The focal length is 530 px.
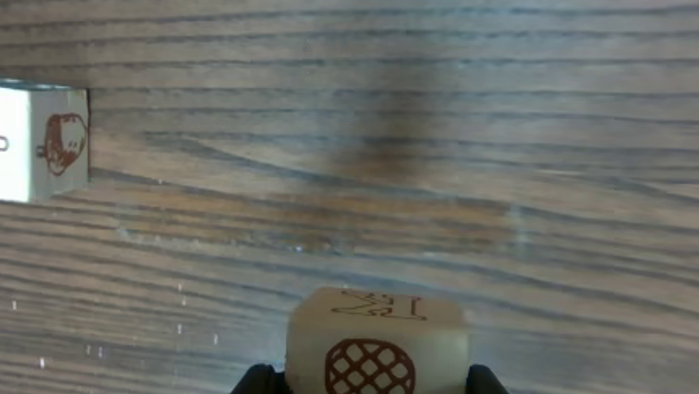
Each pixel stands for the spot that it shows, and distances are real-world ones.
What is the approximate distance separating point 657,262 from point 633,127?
0.142 feet

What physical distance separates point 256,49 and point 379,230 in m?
0.066

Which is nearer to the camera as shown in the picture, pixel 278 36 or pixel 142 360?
pixel 278 36

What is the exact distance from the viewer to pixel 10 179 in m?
0.141

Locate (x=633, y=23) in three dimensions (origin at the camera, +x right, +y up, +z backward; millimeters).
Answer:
(80, 49, -149)

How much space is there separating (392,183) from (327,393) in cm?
8.5

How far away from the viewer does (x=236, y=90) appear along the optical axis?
0.162 meters

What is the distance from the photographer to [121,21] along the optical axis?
16.0cm

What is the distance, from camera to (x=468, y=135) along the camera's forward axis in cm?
15.9

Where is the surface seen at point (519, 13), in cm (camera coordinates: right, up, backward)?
(4.8, 5.2, -15.1)

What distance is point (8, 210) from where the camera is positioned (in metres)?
0.176

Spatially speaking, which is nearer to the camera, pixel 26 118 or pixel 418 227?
pixel 26 118

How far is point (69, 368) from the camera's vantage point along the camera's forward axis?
0.186m

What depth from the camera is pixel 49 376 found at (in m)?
0.187

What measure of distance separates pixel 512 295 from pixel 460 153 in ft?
0.160

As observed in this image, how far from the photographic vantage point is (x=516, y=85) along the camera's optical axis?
15.5 cm

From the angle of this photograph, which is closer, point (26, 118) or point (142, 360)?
point (26, 118)

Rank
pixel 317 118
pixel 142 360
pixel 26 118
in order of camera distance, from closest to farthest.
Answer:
pixel 26 118, pixel 317 118, pixel 142 360

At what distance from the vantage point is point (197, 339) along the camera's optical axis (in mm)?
180

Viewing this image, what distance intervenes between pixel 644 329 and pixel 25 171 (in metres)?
0.189

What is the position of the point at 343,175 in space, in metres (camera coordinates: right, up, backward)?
(-0.002, 0.007, -0.164)

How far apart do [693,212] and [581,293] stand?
4.1cm

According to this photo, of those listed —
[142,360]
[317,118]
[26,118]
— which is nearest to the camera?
[26,118]
